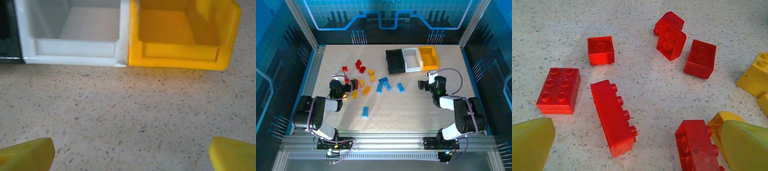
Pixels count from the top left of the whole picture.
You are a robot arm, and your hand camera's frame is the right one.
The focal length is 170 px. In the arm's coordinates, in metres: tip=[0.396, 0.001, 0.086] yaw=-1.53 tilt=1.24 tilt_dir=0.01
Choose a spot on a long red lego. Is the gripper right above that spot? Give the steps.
Long red lego: pixel (613, 116)
Spot straight below the gripper: (630, 164)
Error right in the image ≈ -0.016 m
Error up in the image ≈ 0.029 m
Image right, in the arm's axes = (cos(yaw), sin(yaw)) = (cos(-1.53), sin(-1.53)) = (0.041, -0.999)
Image up, in the arm's axes = (-sin(yaw), cos(yaw)) = (0.999, 0.041)
Move = error right · image right + error up · image up = -0.016 · (0.041, -0.999) + 0.029 · (0.999, 0.041) = (0.028, 0.017) m
New position = tip + move = (0.396, 0.001) + (0.028, 0.017) = (0.424, 0.018) m
Distance to move = √(0.028² + 0.017²) = 0.033 m
Lined up (within 0.02 m)? 0.033 ≥ 0.02, so no
